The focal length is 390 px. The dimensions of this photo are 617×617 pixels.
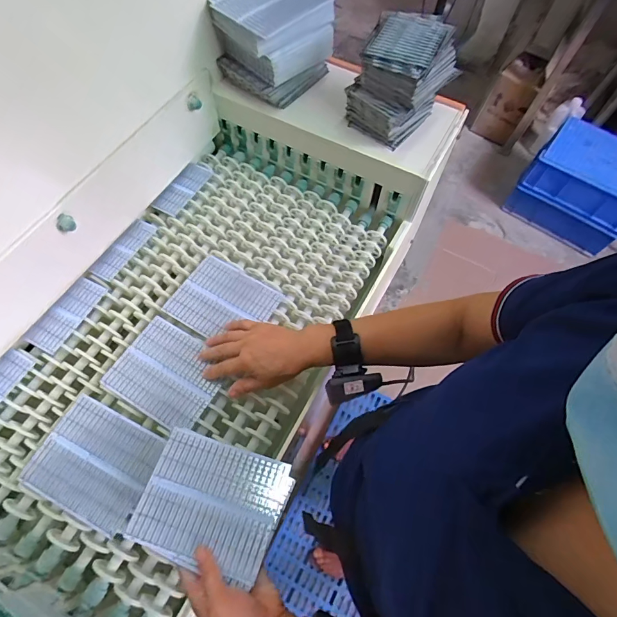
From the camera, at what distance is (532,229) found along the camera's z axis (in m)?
1.83

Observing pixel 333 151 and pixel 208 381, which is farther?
pixel 333 151

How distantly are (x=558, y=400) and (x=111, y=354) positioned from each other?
55.1cm

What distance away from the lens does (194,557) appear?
1.323ft

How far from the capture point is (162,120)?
66.1cm

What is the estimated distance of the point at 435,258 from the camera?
1742 millimetres

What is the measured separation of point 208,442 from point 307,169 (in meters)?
0.50

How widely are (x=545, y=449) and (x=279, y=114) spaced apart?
617mm

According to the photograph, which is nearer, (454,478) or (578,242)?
(454,478)

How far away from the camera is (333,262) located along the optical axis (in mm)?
666

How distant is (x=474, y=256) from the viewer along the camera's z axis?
1764 mm

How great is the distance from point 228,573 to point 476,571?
0.28 meters

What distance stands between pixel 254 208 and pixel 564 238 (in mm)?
1646

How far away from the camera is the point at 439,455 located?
11.66 inches

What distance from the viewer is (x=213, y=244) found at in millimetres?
663

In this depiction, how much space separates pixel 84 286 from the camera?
23.88 inches

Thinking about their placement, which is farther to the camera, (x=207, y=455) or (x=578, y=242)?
(x=578, y=242)

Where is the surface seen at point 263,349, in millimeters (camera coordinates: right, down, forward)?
(-56, 52, 497)

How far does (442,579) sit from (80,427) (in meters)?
0.47

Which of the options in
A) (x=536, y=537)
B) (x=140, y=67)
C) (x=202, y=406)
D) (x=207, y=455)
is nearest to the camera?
(x=536, y=537)

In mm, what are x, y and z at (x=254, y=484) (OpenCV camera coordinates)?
(-61, 198, 442)

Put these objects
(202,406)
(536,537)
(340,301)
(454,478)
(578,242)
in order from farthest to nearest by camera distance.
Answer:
1. (578,242)
2. (340,301)
3. (202,406)
4. (454,478)
5. (536,537)

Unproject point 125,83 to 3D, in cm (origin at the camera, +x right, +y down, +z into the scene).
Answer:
(-37.4, -46.1, 80.2)
